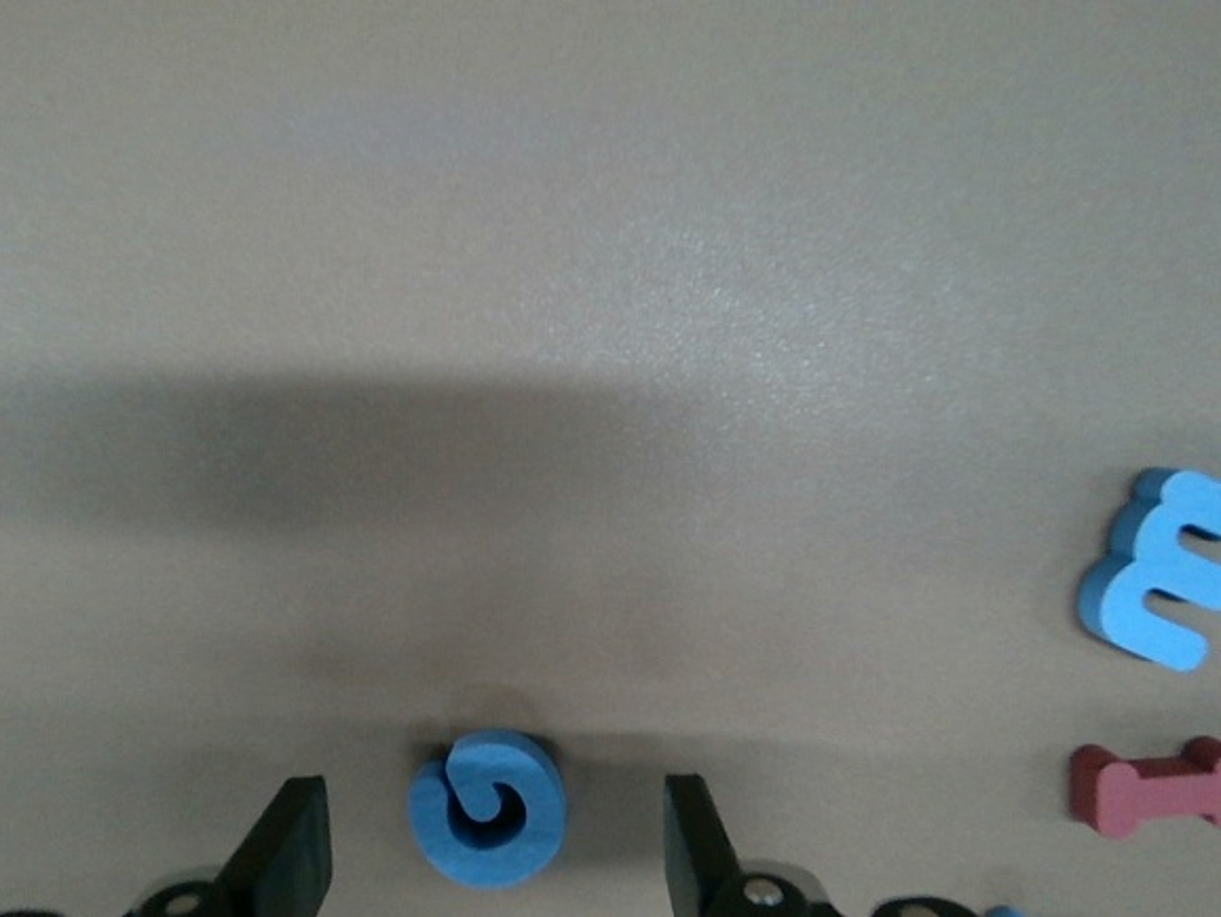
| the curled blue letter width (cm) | 3.1 |
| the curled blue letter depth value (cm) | 16.4 |
